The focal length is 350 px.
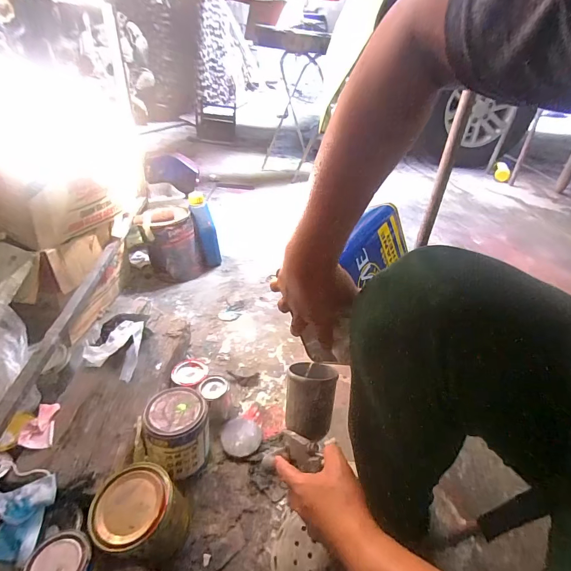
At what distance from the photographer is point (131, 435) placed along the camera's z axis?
2.035ft

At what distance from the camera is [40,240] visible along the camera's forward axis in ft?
2.44

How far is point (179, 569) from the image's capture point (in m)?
0.54

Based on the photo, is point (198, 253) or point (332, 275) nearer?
point (332, 275)

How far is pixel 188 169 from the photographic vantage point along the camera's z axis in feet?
5.49

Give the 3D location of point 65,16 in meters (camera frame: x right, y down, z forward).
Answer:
(-1.235, -1.522, 2.022)

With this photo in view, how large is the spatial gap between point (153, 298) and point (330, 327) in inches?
30.89

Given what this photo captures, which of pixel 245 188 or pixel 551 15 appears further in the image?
pixel 245 188

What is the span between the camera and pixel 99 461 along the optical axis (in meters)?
0.57

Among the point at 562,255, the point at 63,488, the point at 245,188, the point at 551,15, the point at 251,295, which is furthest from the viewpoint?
the point at 245,188

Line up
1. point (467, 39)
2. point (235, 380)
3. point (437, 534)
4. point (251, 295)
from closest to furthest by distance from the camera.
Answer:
point (467, 39) → point (437, 534) → point (235, 380) → point (251, 295)

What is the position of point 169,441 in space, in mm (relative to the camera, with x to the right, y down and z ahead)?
(-182, 247, 565)

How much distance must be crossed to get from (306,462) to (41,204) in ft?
2.34

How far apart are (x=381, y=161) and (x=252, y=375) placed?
0.63m

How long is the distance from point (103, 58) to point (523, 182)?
280.8cm

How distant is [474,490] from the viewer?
660 millimetres

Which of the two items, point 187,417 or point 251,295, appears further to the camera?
point 251,295

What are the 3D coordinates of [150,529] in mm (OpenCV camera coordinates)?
(-173, 316, 465)

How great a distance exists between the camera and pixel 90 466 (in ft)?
1.83

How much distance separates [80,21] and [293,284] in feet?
8.35

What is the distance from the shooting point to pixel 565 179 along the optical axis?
204.2cm

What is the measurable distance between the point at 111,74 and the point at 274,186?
58.02 inches

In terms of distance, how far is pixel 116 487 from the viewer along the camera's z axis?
49.5 centimetres
